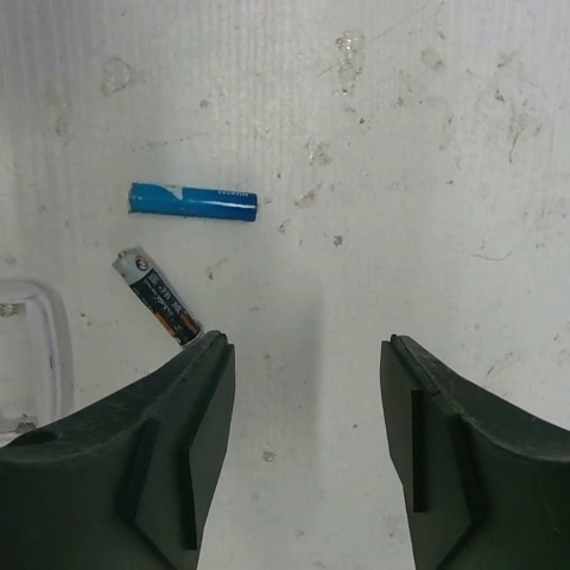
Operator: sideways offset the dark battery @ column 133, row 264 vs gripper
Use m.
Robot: 0.059 left
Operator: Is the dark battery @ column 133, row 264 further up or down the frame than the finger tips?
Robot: up
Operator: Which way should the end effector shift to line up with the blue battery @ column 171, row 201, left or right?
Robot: left
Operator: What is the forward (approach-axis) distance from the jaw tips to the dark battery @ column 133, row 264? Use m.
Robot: 0.035
